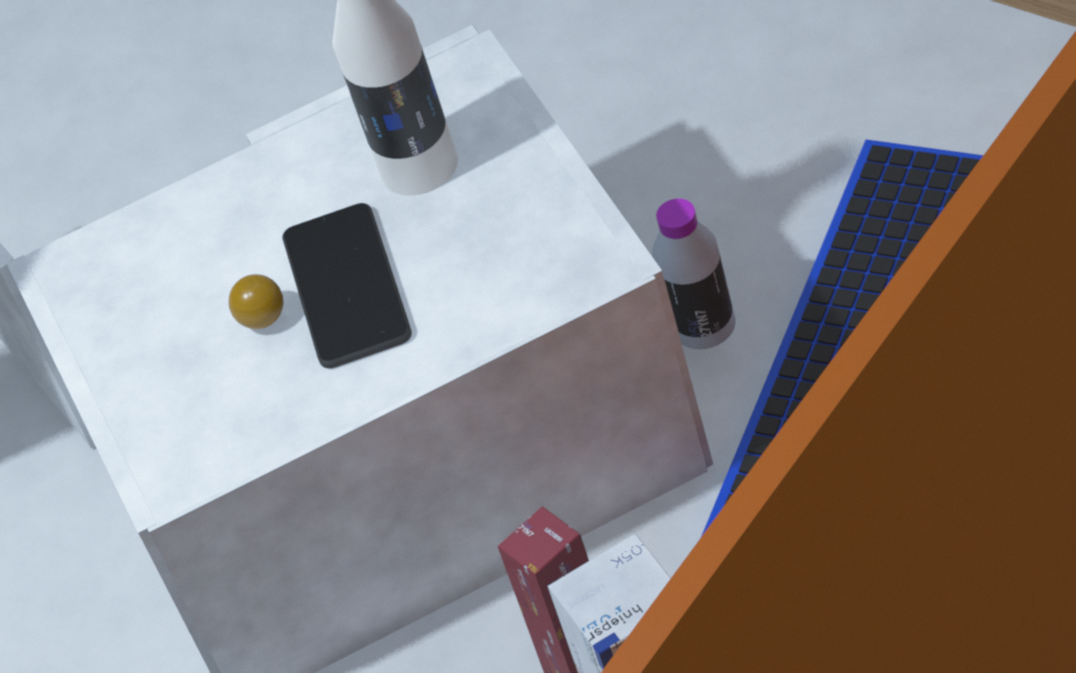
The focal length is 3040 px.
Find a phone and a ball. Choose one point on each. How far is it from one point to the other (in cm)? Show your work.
Phone: at (346, 285), depth ~ 218.8 cm
Ball: at (255, 301), depth ~ 216.0 cm
Offset across the image ~ 6.4 cm
Depth offset = 218.8 - 216.0 = 2.8 cm
Total distance = sqrt(offset across the image**2 + depth offset**2) = sqrt(6.4**2 + 2.8**2) = 7.0 cm
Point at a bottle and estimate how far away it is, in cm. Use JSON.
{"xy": [693, 276], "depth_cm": 232.4}
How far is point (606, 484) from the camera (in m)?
2.268
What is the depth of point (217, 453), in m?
2.122
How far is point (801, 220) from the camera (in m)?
2.455
